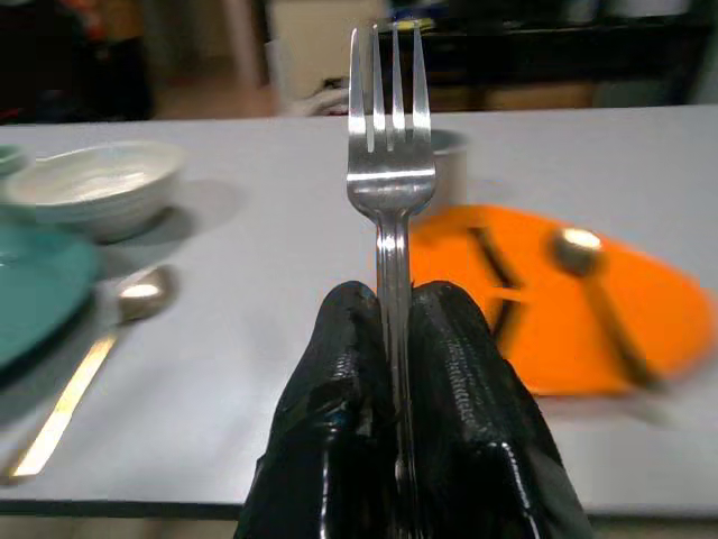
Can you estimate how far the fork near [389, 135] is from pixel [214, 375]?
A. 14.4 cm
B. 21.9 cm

B

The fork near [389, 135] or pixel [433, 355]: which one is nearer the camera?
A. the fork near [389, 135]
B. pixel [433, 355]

B

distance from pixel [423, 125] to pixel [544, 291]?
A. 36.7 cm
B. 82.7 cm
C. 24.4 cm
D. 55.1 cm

C

